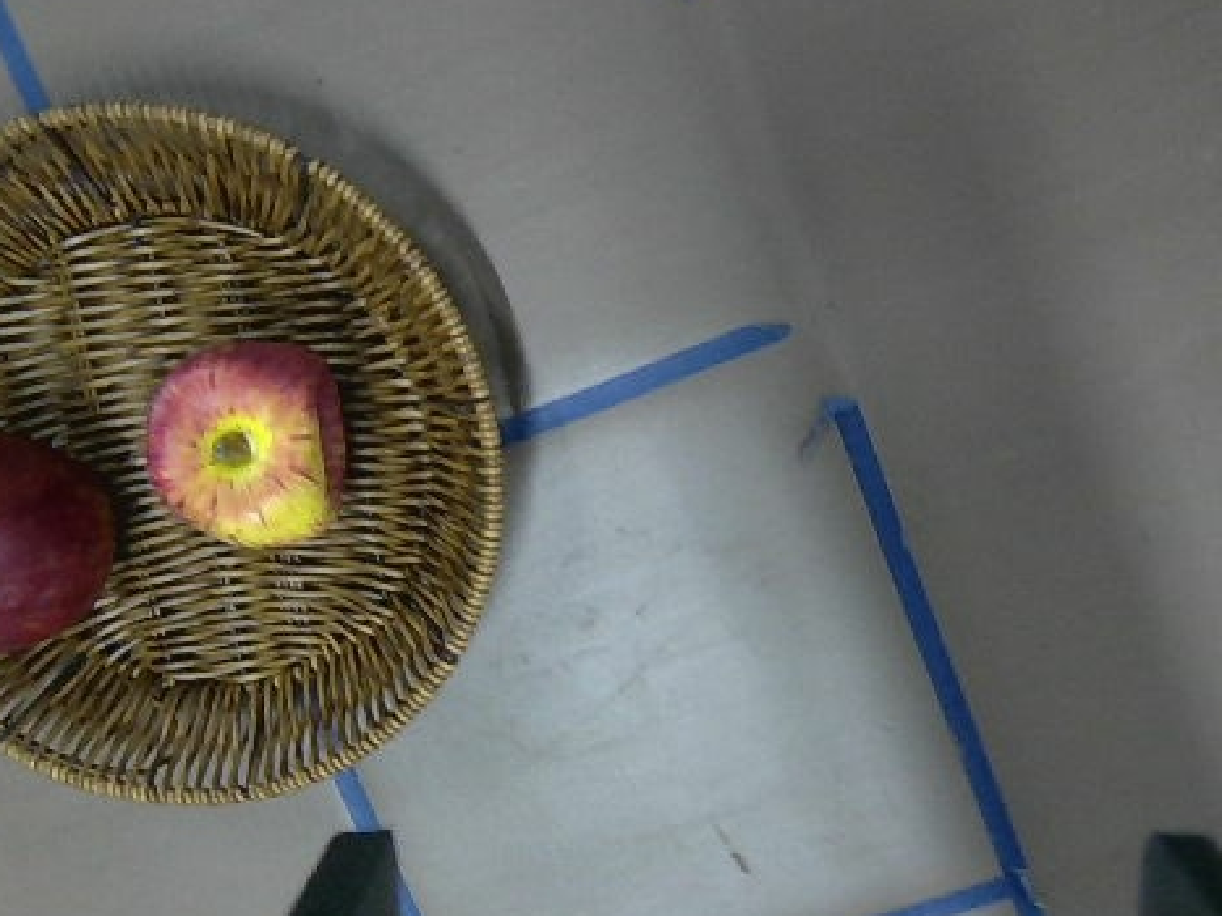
With columns numbered from the left edge, is the column shift that would bring the apple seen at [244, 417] to the centre negative or positive?
positive
Would the centre of the photo get closer to the apple if the apple were nudged slightly leftward?
no
